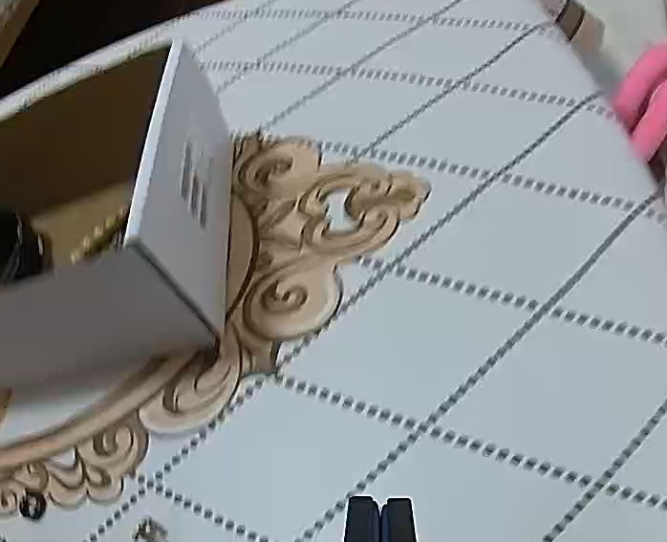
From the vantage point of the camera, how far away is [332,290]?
232mm

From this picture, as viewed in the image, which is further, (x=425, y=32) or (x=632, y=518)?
(x=425, y=32)

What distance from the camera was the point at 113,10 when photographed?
1486mm

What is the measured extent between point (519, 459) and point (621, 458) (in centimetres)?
3.4

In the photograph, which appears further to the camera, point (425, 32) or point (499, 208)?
point (425, 32)

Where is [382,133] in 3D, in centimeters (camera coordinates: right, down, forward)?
(2.2, -6.5, 27.4)

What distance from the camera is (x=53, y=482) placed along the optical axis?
21.8 cm

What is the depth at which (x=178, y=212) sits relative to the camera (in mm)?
208

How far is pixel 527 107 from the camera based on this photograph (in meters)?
0.26

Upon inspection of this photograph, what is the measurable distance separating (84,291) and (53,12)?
1891 mm

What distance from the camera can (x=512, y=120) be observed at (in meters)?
0.26

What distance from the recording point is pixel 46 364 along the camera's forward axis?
0.23 m

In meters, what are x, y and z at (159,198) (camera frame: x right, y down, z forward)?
(-0.059, -0.026, 0.195)

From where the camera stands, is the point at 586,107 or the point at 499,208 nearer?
the point at 499,208

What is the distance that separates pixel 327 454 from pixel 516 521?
6.8 cm

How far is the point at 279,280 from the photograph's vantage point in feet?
0.79

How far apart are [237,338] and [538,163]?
146mm
